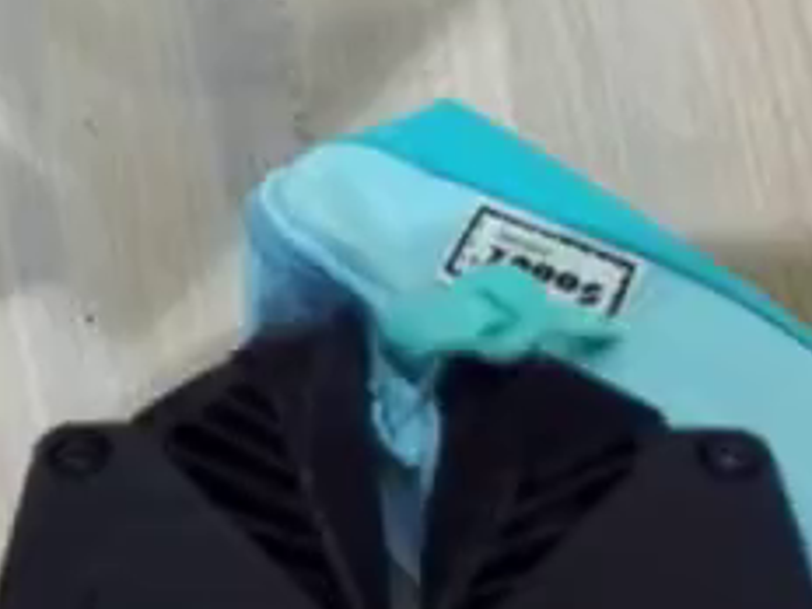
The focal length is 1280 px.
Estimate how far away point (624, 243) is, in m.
0.216
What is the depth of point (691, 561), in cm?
14.4
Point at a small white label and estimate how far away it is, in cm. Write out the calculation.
Position in the image: (505, 239)
Endpoints: (458, 238), (626, 286)
Size in the image = √((626 - 458)² + (286 - 238)²) = 175 px
Physical size ≈ 2.9 cm
Distance from the camera = focal length × physical size / size in the image = 1280 × 2.9 / 175 = 21.2 cm
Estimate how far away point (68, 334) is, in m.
0.300
